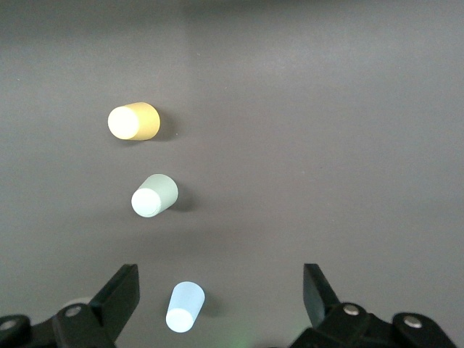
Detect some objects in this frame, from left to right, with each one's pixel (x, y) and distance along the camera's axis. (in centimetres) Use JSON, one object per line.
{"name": "yellow cylinder", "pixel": [140, 121], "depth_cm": 49.4}
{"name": "pale green cylinder", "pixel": [159, 192], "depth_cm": 52.4}
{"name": "light blue cylinder", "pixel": [187, 300], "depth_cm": 59.1}

